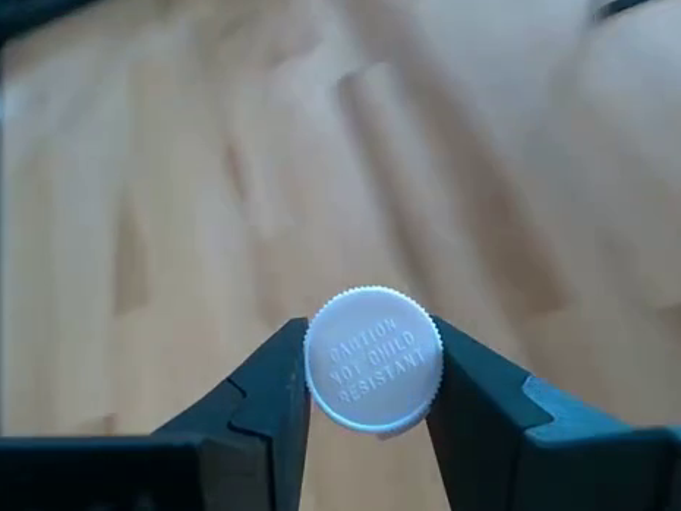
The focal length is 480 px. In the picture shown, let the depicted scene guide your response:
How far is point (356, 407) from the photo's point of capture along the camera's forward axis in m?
0.09

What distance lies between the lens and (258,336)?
321mm

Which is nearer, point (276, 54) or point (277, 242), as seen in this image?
point (277, 242)

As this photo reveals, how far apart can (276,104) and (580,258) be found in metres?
0.26

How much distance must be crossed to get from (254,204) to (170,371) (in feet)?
0.44

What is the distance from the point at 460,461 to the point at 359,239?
256 millimetres

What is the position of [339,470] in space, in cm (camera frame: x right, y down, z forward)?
(-0.1, 12.8, 28.2)

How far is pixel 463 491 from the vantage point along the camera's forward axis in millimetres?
80

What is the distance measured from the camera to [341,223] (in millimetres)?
339

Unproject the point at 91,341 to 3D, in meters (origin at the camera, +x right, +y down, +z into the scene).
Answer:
(-0.184, 0.064, 0.343)

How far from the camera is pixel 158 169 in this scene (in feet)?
1.28

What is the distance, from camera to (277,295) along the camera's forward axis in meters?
0.33

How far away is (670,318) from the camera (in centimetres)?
27.8

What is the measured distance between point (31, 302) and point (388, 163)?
30.0 cm

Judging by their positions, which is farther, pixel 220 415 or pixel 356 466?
pixel 356 466

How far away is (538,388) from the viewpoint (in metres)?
0.07

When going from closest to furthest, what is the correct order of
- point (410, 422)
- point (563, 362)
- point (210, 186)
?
point (410, 422), point (563, 362), point (210, 186)

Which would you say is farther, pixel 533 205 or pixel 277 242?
pixel 277 242

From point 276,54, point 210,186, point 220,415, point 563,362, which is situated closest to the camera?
point 220,415

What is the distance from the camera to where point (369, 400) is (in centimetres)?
8.5

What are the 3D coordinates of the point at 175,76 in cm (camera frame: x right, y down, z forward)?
(-15.0, -16.2, 42.4)

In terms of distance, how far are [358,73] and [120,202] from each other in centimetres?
22.1

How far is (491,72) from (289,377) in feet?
1.14
